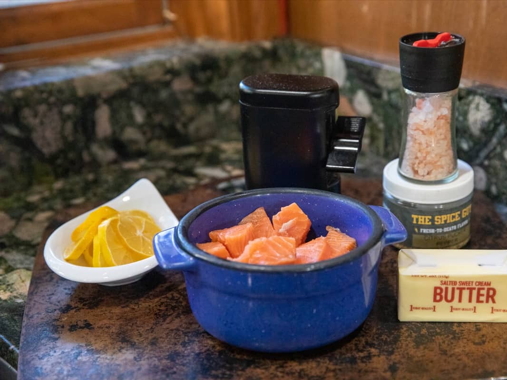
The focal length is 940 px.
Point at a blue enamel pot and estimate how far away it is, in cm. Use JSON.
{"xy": [281, 287], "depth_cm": 60.0}
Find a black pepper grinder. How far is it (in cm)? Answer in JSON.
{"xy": [296, 131], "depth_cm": 73.2}
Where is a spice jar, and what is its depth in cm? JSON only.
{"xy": [430, 105], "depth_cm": 71.7}
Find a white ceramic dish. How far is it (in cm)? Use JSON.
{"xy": [116, 273], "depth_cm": 68.8}
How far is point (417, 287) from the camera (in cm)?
64.8
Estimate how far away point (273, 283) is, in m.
0.599
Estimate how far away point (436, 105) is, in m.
0.717
